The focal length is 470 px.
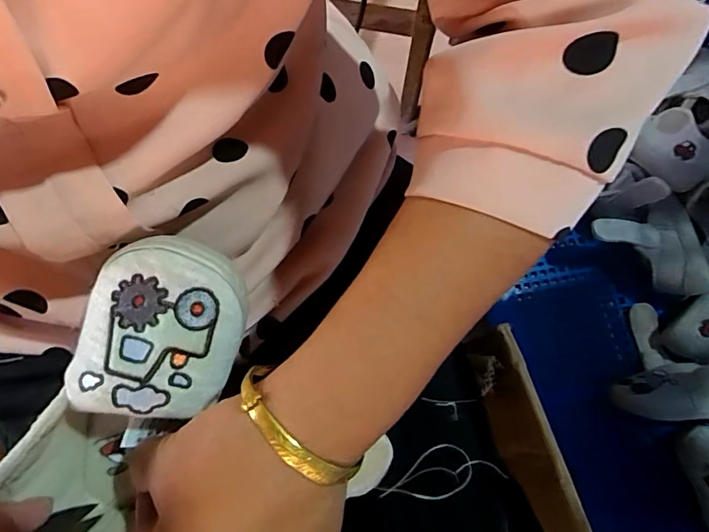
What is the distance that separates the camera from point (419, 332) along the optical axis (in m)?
0.155

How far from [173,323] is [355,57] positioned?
8.32 inches

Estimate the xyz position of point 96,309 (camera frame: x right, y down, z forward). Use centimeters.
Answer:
(-10.9, 1.8, 19.6)

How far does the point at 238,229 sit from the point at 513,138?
15.7 cm

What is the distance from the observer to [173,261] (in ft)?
0.636

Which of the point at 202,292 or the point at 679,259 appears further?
the point at 679,259

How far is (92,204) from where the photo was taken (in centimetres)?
18.8

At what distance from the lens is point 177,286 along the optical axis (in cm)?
19.3

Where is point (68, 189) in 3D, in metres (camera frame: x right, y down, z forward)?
(-0.115, -0.031, 0.186)

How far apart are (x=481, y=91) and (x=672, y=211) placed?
0.601 metres

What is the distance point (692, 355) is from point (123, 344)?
68.6 cm

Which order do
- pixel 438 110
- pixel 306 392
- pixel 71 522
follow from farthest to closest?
pixel 71 522 → pixel 438 110 → pixel 306 392

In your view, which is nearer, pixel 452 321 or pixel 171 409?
pixel 452 321

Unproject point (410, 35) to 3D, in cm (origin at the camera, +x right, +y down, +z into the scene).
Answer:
(7.0, -29.3, 58.6)

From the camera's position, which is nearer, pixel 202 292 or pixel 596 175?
pixel 596 175

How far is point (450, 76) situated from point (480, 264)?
69 millimetres

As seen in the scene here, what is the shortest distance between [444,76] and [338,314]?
0.095 m

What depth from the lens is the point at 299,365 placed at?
0.158 m

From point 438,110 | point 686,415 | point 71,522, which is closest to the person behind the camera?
point 438,110

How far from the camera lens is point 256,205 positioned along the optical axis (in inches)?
10.02

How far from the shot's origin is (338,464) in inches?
6.34

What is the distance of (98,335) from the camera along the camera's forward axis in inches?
7.54

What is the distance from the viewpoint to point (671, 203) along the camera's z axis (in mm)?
626
